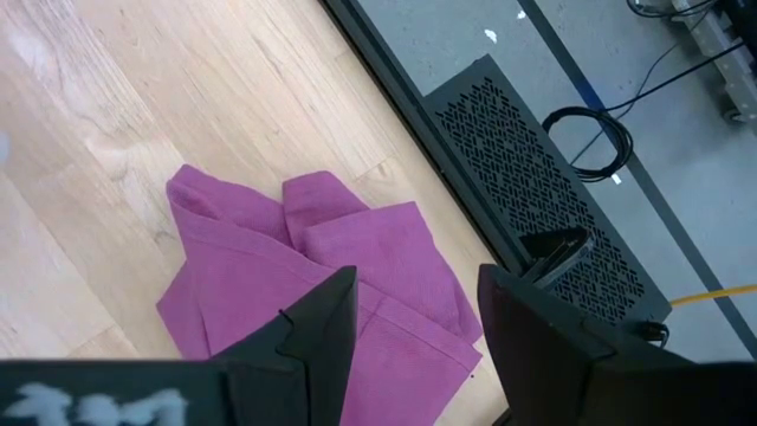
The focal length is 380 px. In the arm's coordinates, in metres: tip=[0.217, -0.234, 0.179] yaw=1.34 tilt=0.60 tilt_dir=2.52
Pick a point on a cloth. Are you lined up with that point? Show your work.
Cloth: pixel (297, 272)
Where the gripper would land if lowered straight down: (332, 285)
Gap right in the image ≈ -0.028 m
Gap up in the image ≈ 0.008 m
Image right, in the arm's axes = (cos(yaw), sin(yaw)) = (cos(1.34), sin(1.34)) = (0.229, 0.973)
Image up, in the arm's axes = (-sin(yaw), cos(yaw)) = (-0.973, 0.229)
Move = gap right × image right + gap up × image up = -0.028 × (0.229, 0.973) + 0.008 × (-0.973, 0.229) = (-0.014, -0.025) m
Goal = tip + move = (0.217, -0.234) + (-0.014, -0.025) = (0.203, -0.259) m
Length of the move = √((-0.014)² + (-0.025)²) = 0.029 m
Lined up (within 0.02 m)? 0.029 ≥ 0.02, so no
